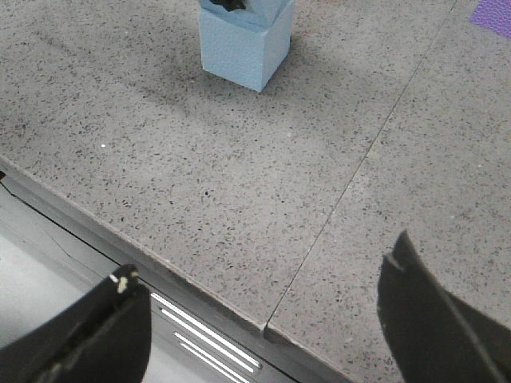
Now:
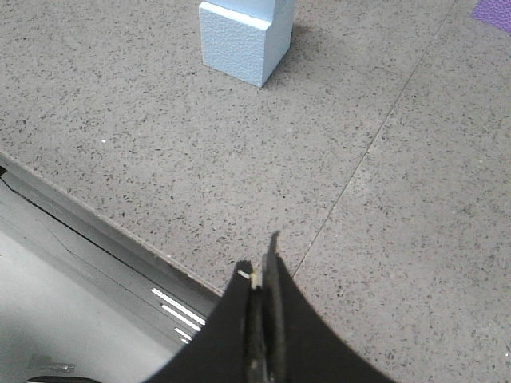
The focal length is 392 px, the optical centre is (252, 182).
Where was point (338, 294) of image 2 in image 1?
[337, 299]
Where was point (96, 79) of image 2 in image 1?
[95, 84]
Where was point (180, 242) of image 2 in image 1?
[178, 247]
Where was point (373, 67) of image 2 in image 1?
[371, 72]
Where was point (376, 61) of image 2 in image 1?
[375, 65]
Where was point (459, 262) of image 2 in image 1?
[458, 266]
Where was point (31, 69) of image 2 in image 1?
[31, 73]
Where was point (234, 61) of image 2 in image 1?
[233, 66]
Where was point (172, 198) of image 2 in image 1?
[171, 202]
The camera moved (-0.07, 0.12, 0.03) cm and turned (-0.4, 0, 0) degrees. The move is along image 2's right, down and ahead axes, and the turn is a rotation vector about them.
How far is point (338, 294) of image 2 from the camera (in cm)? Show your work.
In image 1: (337, 299)
Lens distortion: small
Corrected for the turn = (337, 299) rotated by (0.4, 0, 0) degrees = (337, 296)
Disparity in y = 296 - 294 = 2 px, too small to triangulate
Depth: about 25.5 cm
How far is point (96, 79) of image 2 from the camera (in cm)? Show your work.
In image 1: (95, 84)
Lens distortion: small
Corrected for the turn = (95, 84) rotated by (0.4, 0, 0) degrees = (95, 81)
Disparity in y = 81 - 79 = 2 px, too small to triangulate
Depth: about 34.3 cm
